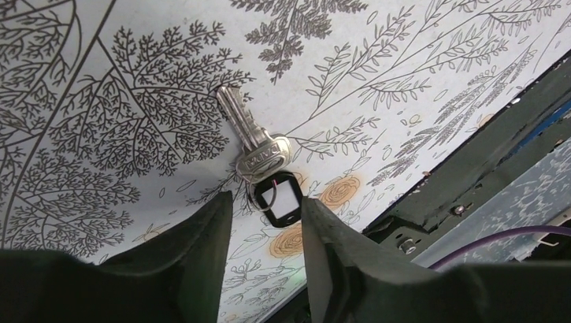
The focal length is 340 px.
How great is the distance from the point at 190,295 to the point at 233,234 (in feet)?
0.346

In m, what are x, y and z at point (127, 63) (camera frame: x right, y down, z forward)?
(-0.045, -0.028, 0.094)

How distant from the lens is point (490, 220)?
0.364 metres

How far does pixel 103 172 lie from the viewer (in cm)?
11.5

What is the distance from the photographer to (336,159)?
17.1 centimetres

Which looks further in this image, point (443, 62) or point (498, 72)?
point (498, 72)

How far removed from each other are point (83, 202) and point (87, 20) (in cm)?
6.8

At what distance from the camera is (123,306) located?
46 millimetres

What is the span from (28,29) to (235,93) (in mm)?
59

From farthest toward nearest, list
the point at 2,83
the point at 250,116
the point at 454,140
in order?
the point at 454,140, the point at 250,116, the point at 2,83

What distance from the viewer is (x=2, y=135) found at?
0.092 meters

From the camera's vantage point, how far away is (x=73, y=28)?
8.2cm

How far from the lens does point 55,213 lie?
0.388 ft

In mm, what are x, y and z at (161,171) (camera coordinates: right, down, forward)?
(-47, 4, 127)

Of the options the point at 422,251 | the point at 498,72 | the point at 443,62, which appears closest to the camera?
the point at 443,62

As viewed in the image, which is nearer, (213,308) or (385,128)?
(213,308)

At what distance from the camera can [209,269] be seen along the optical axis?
0.096m

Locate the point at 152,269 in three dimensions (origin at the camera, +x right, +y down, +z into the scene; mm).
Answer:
(-27, 22, 68)

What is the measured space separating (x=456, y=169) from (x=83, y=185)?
22.6 centimetres

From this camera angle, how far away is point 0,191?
103 millimetres

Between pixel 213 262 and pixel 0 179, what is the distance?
7.1cm

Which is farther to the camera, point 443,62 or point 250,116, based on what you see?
point 443,62

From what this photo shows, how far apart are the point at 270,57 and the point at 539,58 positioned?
6.43 inches
